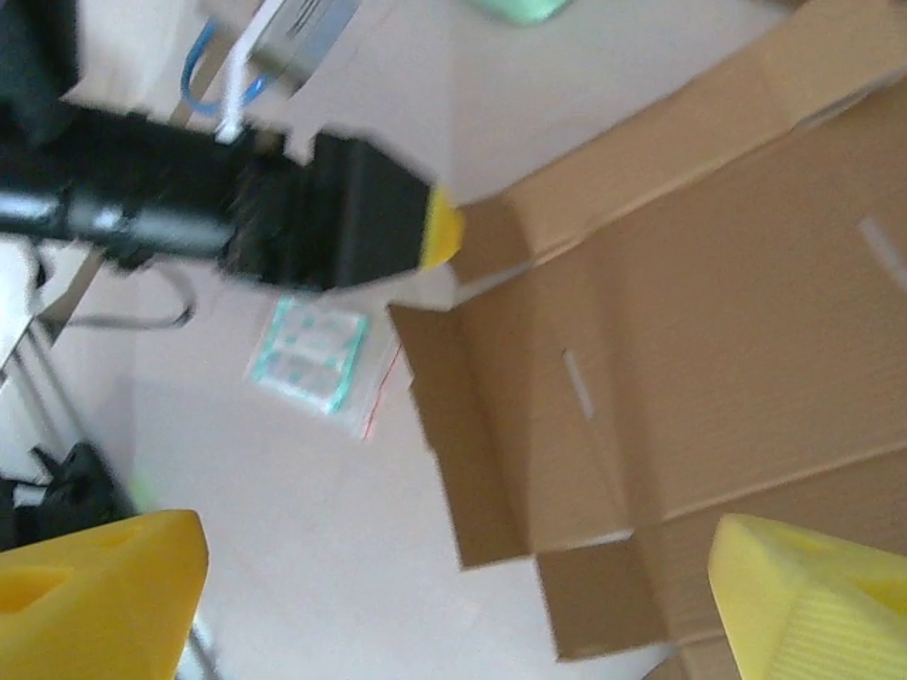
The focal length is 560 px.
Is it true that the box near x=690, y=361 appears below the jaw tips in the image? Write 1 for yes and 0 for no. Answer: 0
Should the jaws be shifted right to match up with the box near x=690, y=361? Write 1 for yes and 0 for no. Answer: 1
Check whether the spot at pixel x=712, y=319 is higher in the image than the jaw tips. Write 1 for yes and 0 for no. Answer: 1
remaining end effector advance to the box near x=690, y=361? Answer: 16.6 cm
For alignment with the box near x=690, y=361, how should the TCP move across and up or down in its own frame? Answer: 11.2 cm right, 5.7 cm down
